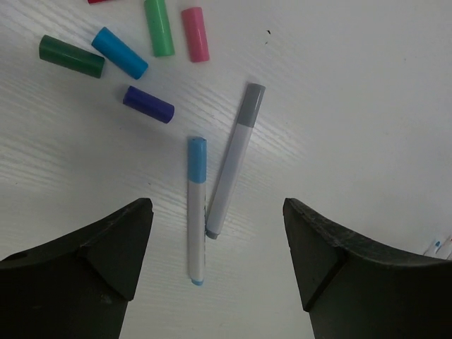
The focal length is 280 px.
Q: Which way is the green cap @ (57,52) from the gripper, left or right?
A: Left.
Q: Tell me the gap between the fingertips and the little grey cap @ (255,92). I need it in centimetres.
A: roughly 9.1 cm
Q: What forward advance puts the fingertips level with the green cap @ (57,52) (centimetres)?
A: I'd say 5.6 cm.
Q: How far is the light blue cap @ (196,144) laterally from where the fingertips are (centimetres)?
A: Should be 1.6 cm left.
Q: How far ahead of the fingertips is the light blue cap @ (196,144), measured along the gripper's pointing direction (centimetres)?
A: About 5.4 cm, forward only.
